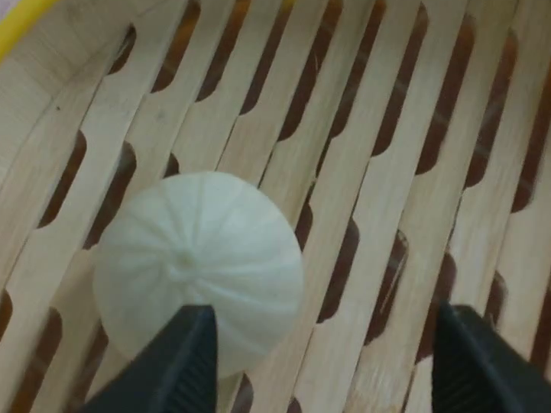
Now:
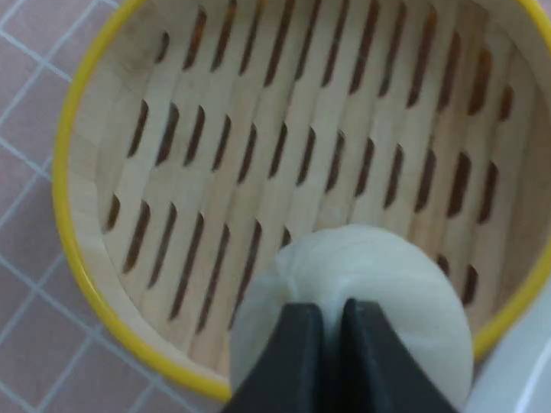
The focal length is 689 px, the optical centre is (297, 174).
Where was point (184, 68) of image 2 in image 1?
[154, 87]
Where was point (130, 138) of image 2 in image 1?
[48, 193]
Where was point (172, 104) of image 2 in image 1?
[126, 145]
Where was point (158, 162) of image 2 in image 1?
[89, 242]
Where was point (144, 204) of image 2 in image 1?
[54, 314]
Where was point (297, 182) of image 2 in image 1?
[321, 315]
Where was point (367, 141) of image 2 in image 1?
[445, 258]
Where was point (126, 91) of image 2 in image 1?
[53, 113]
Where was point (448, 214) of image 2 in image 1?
out of view
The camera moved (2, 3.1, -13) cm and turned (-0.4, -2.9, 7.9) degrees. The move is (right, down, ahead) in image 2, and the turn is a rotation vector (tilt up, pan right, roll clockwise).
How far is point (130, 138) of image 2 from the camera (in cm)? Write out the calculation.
In image 1: (48, 193)
Lens distortion: small
Corrected for the turn = (48, 193) rotated by (0.4, 2.9, -7.9) degrees = (91, 219)
Disparity in y = 219 - 138 = 81 px
Pixels from centre = 219 - 174 = 45 px
Depth = (focal length × move down - pixels from centre × move ahead) / disparity = (689 × 3.1 - 45 × (-13)) / 81 = (2135.9 - (-585)) / 81 = 2720.9 / 81 = 33.6 cm
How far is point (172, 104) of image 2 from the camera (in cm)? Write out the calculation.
In image 1: (126, 145)
Lens distortion: small
Corrected for the turn = (126, 145) rotated by (0.4, 2.9, -7.9) degrees = (160, 162)
Disparity in y = 162 - 104 = 58 px
Pixels from centre = 162 - 174 = -12 px
Depth = (focal length × move down - pixels from centre × move ahead) / disparity = (689 × 3.1 - (-12) × (-13)) / 58 = (2135.9 - 156) / 58 = 1979.9 / 58 = 34.1 cm
